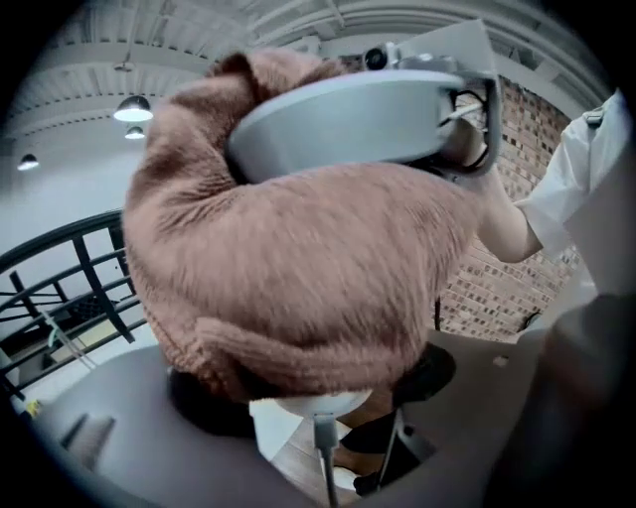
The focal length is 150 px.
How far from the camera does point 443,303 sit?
997mm

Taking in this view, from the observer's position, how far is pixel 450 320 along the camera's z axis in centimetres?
95.3

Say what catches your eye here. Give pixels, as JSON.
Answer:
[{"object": "brown cloth", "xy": [298, 288]}, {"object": "thin cable", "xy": [328, 463]}]
